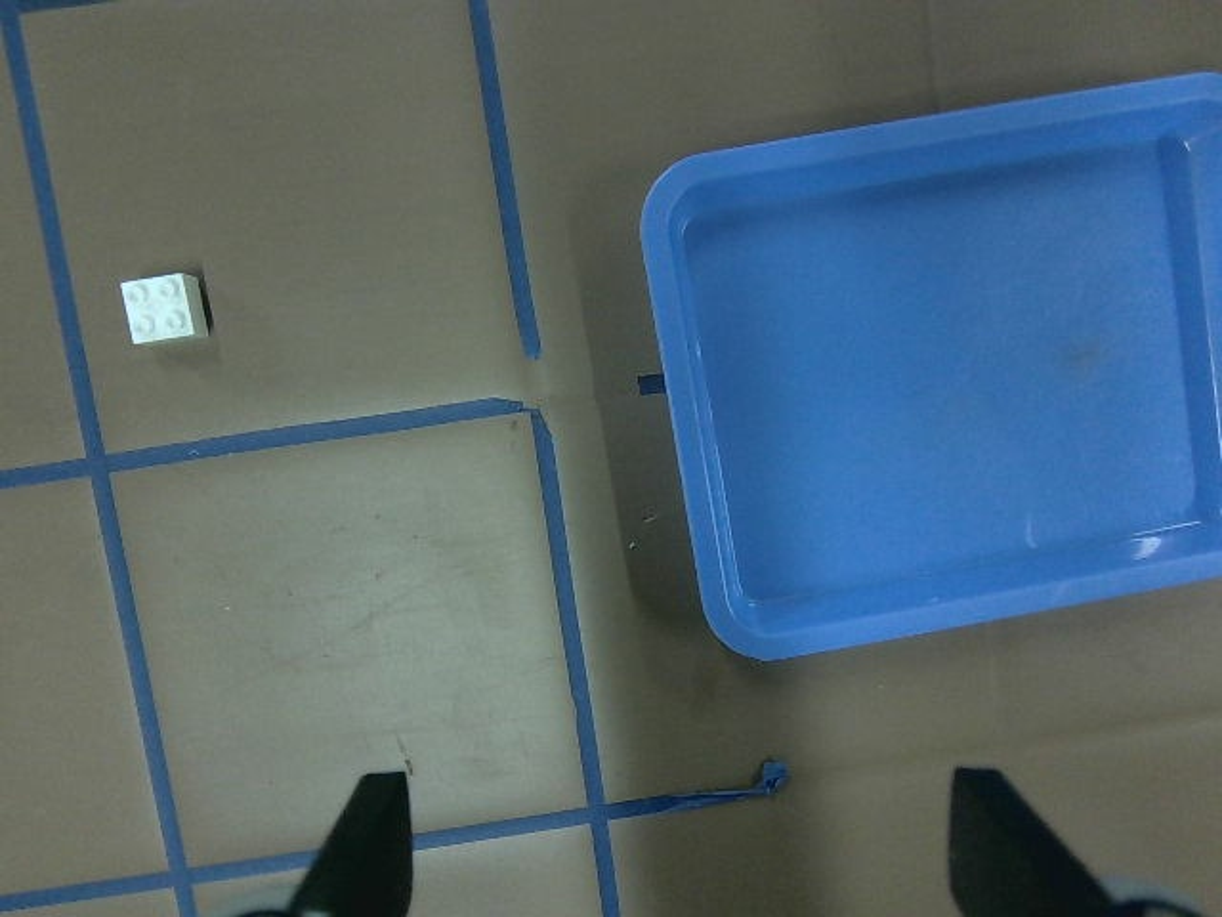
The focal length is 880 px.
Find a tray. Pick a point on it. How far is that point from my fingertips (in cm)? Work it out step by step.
Where the fingertips would meet: pixel (684, 779), depth ≈ 16.0 cm
Tray: pixel (946, 365), depth ≈ 49.3 cm
Forward = object depth − fingertip depth = 49.3 − 16.0 = 33.3 cm
Right of the fingertips ≈ 17.1 cm
Down from the fingertips ≈ -10.9 cm
Total distance = √(forward² + right² + down²) = √(33.3² + 17.1² + (-10.9)²) = 39.0 cm
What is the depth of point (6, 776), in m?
0.49
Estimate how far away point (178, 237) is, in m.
0.47
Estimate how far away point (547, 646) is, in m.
0.50
